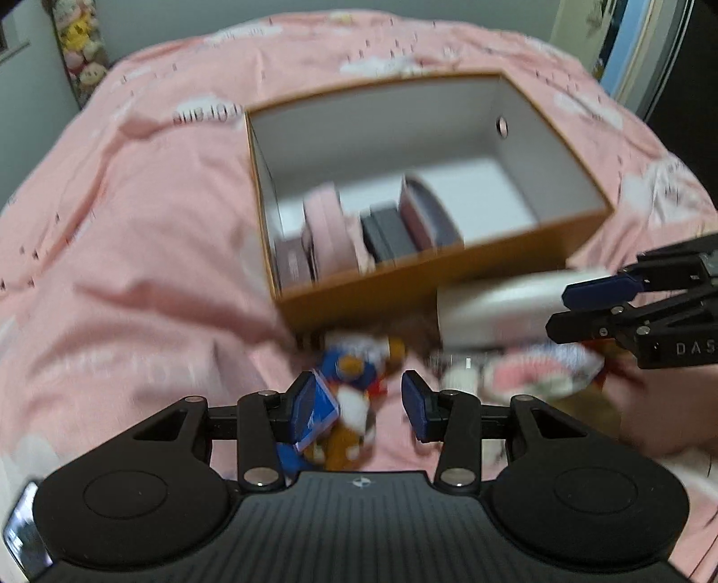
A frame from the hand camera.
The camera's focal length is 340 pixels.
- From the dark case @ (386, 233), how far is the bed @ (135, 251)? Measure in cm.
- 18.5 centimetres
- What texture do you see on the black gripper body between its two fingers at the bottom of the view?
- It has a ribbed texture of fine parallel lines.
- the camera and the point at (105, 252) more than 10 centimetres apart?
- yep
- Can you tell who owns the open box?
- No, I can't tell from the photo who owns it.
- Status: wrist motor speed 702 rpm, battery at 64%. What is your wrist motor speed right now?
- 702 rpm
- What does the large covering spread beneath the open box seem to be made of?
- It seems to be made of soft fabric.
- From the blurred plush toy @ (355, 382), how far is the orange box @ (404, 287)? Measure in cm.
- 7.7 centimetres
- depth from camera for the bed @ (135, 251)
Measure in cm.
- 18.4 centimetres
